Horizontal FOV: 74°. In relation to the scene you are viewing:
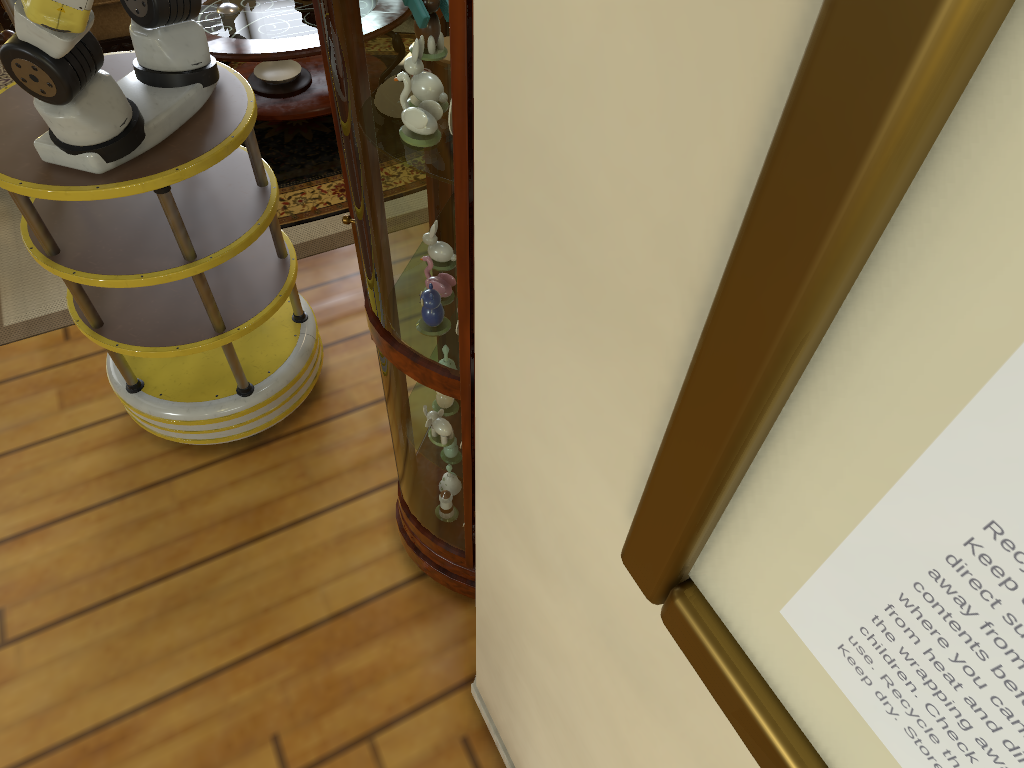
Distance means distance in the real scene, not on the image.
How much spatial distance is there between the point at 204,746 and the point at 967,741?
1.651 m

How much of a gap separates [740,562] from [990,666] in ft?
0.420

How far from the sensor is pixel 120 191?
4.316 feet

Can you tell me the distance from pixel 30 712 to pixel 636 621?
5.371ft

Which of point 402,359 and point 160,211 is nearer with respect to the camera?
point 402,359

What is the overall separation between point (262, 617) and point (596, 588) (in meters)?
1.350

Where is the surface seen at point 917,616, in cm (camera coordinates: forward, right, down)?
(25.8, 15.3, 8.8)

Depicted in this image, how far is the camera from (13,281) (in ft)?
7.872

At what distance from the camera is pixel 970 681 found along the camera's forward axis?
0.246 meters

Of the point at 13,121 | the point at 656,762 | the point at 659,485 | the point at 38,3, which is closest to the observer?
the point at 659,485

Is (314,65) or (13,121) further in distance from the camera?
(314,65)

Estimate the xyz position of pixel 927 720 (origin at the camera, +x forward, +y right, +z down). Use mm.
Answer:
(272, 166, 134)

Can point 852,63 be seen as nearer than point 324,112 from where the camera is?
Yes

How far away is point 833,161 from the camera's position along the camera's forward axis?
202 mm

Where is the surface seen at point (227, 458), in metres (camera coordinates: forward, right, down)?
(1.978, -0.825, 0.216)

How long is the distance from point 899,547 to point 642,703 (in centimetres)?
41.2

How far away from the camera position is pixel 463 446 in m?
1.243

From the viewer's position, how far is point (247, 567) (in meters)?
1.771

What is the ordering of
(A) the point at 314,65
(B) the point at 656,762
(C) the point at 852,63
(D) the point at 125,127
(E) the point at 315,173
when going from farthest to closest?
(A) the point at 314,65 → (E) the point at 315,173 → (D) the point at 125,127 → (B) the point at 656,762 → (C) the point at 852,63

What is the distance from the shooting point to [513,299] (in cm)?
54.0

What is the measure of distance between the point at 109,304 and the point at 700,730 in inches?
69.13

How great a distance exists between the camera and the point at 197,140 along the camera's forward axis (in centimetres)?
141.8

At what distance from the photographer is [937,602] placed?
9.71 inches
